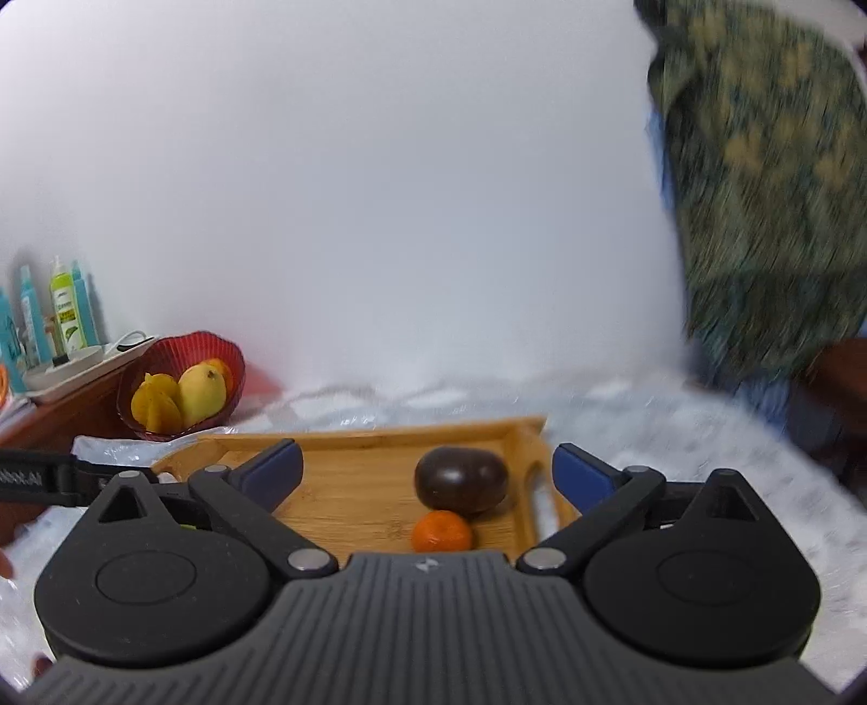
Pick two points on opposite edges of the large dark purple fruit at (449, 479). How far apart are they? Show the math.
Physical size ~ 6.3 cm
Edges: (414, 476), (507, 486)
Apparent size = sqrt((507 - 414)**2 + (486 - 476)**2) = 94 px
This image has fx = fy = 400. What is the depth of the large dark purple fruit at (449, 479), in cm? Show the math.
Depth = focal length * physical size / apparent size = 400 * 6.3 / 94 = 26.8 cm
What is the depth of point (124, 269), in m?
0.64
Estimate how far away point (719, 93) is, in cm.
39.2
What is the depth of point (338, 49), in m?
0.51
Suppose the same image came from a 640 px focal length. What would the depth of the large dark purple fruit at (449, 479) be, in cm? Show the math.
Depth = focal length * physical size / apparent size = 640 * 6.3 / 94 = 42.9 cm
